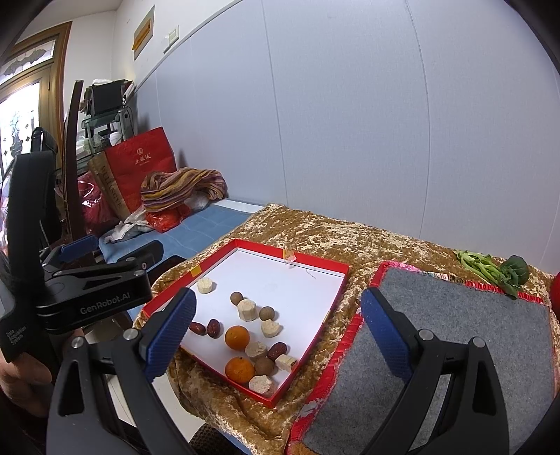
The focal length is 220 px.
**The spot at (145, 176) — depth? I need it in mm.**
641 mm

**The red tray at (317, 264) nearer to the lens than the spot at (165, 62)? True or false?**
true

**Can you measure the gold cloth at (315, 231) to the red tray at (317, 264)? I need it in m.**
0.127 m

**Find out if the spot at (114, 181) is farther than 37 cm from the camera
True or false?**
true

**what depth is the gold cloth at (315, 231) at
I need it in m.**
0.503 m

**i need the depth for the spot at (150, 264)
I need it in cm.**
14.6 cm

